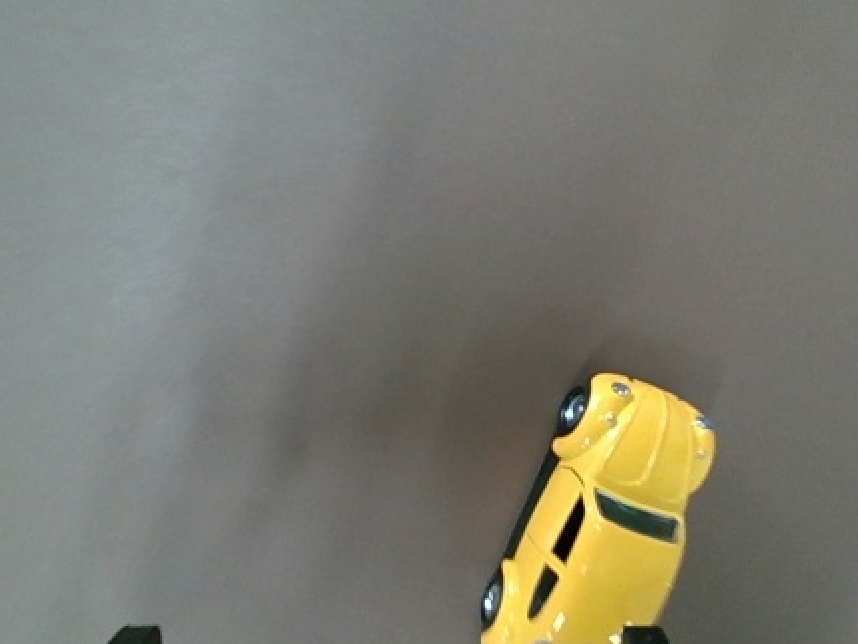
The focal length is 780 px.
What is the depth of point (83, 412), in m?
0.237
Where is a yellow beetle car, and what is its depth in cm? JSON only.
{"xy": [590, 562], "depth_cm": 23.3}
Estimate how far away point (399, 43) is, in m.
0.237
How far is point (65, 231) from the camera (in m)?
0.228
